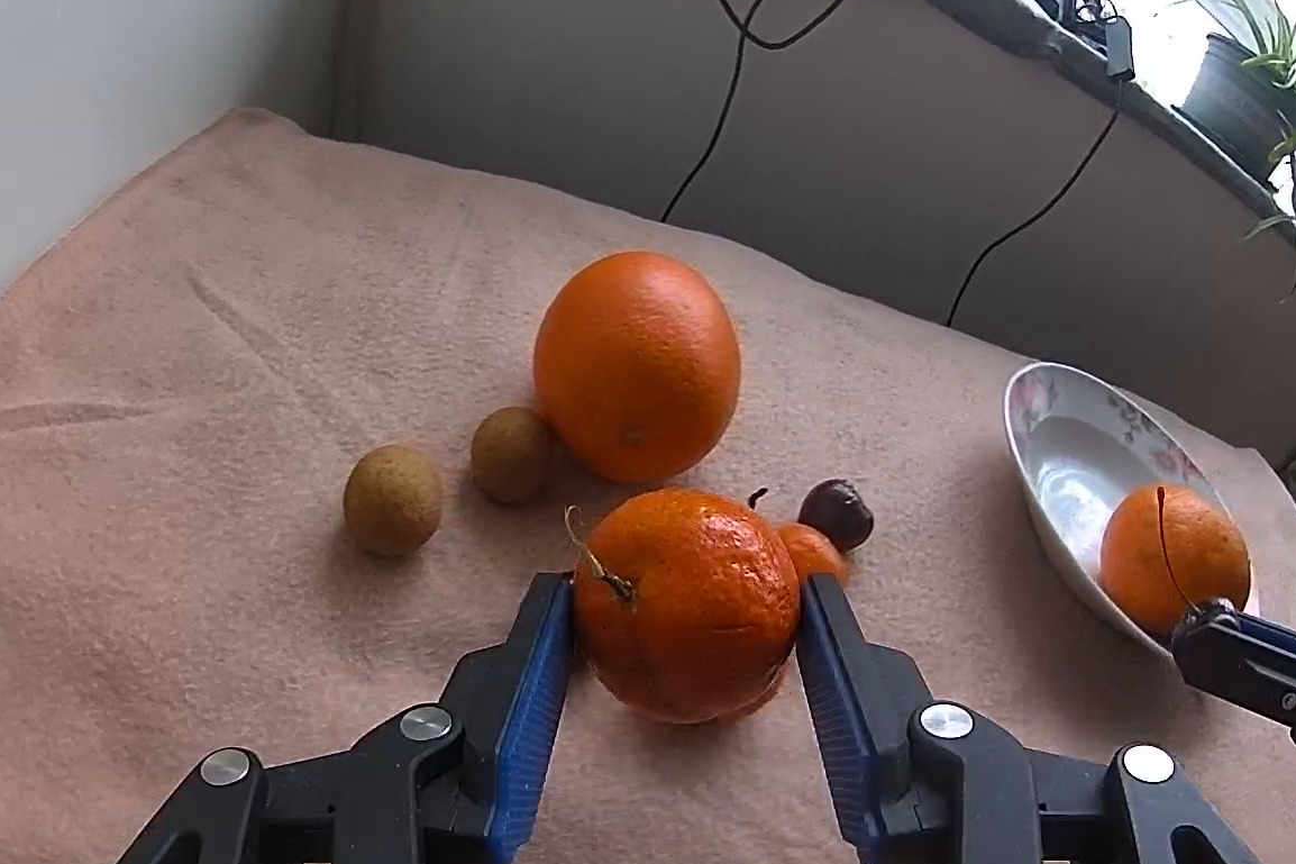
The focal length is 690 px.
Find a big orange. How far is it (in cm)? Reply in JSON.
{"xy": [633, 364], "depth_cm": 18.4}
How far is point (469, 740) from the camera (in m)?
0.072
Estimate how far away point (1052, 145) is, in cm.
44.0
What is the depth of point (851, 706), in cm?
8.2
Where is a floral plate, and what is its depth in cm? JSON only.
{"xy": [1083, 445], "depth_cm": 31.6}
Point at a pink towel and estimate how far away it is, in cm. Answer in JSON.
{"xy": [128, 598], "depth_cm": 12.5}
